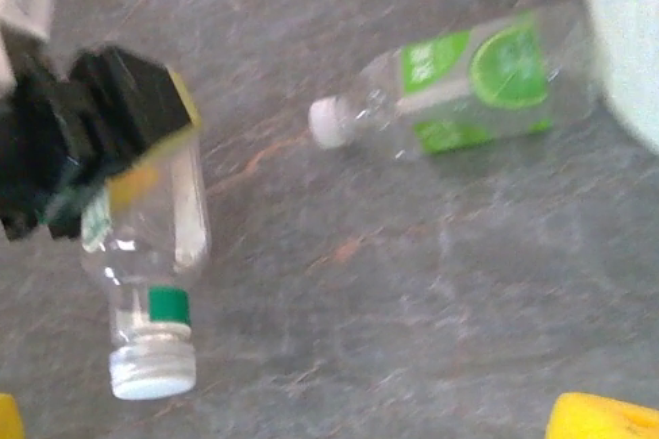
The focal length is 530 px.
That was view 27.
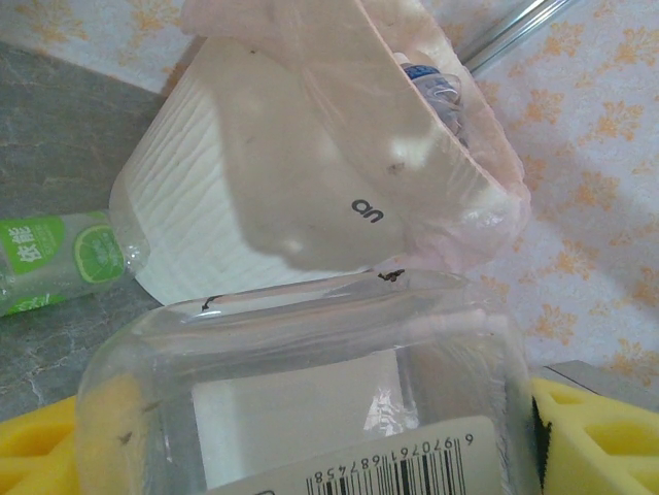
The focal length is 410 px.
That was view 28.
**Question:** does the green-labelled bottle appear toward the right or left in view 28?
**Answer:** left

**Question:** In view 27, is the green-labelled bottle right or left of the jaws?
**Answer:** right

